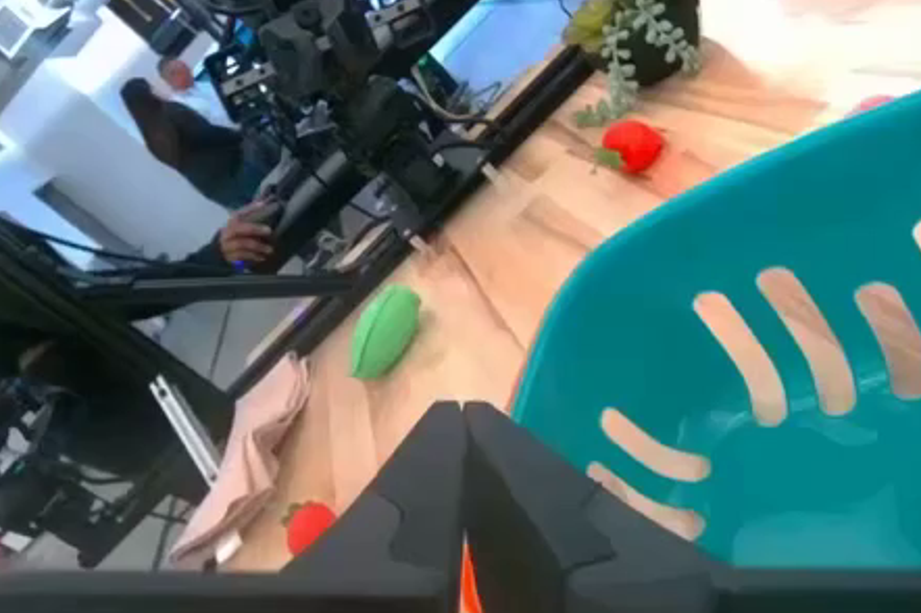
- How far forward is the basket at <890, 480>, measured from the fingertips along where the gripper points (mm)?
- Roughly 97 mm.
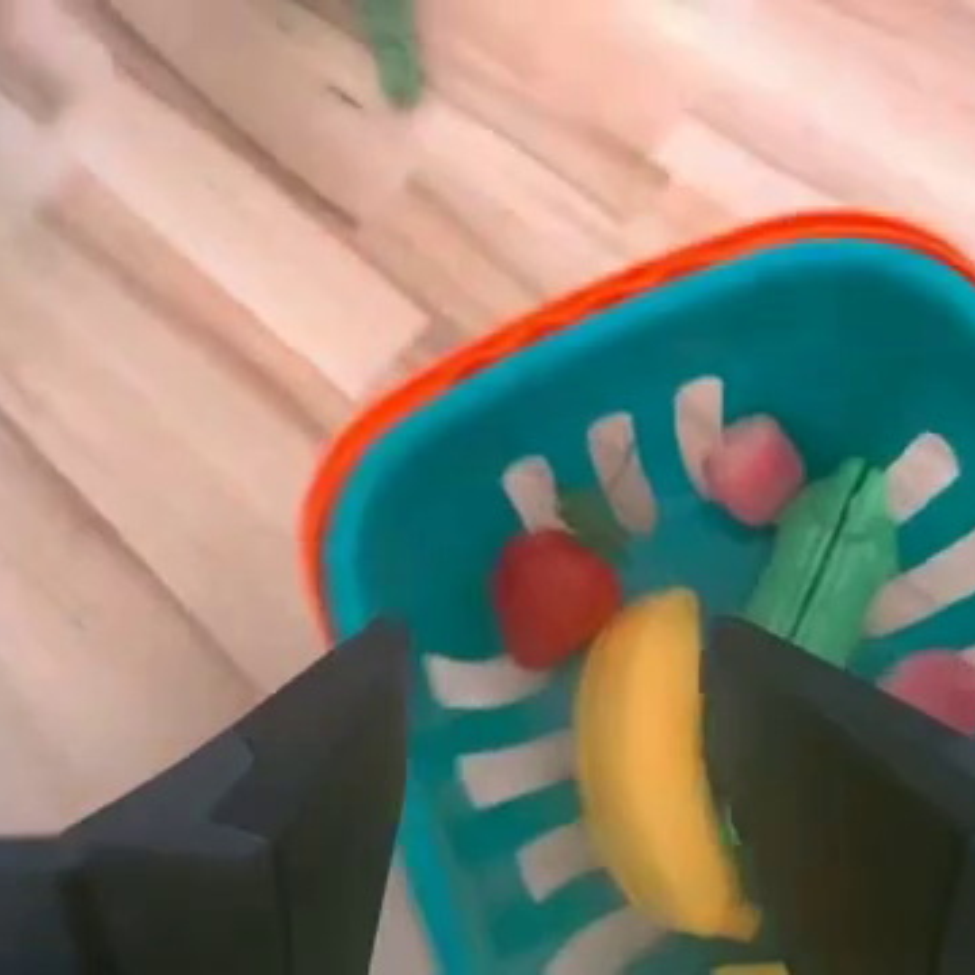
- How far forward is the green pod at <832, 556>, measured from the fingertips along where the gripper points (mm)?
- Roughly 124 mm.
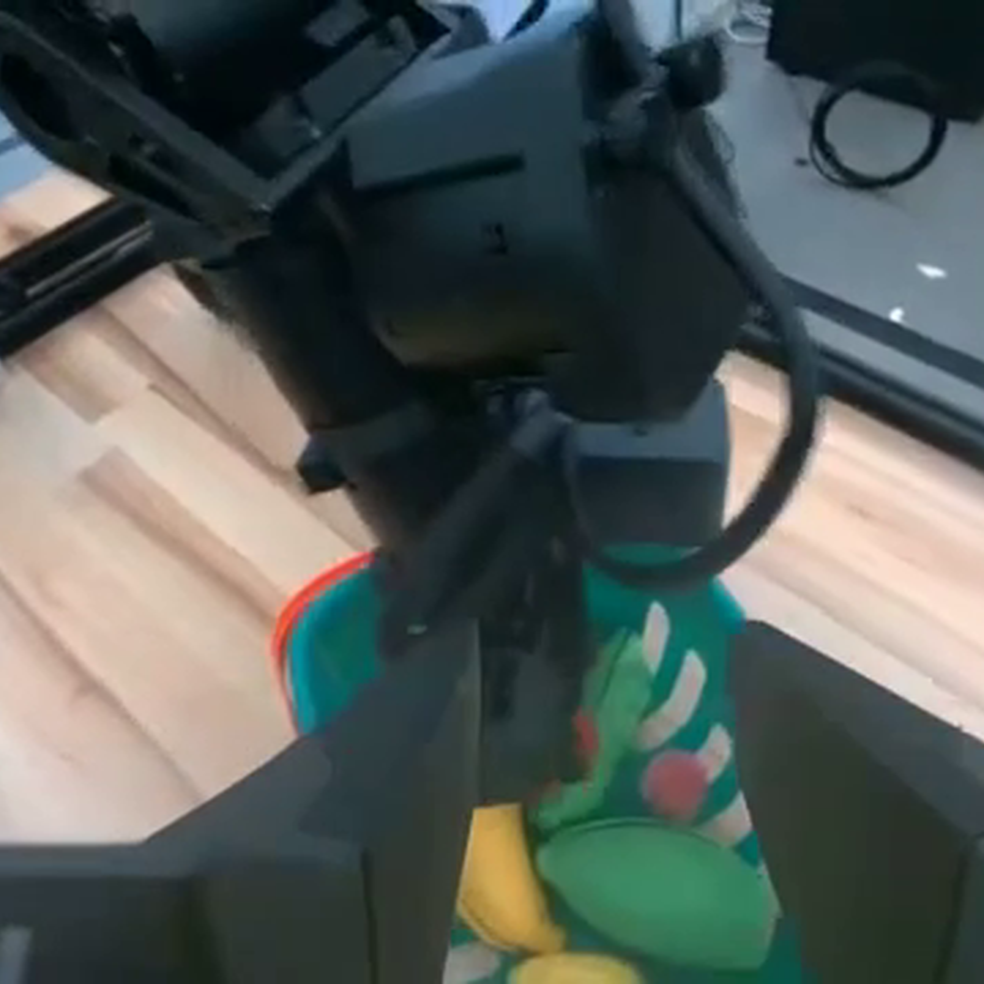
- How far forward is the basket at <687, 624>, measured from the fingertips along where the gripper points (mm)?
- Roughly 224 mm.
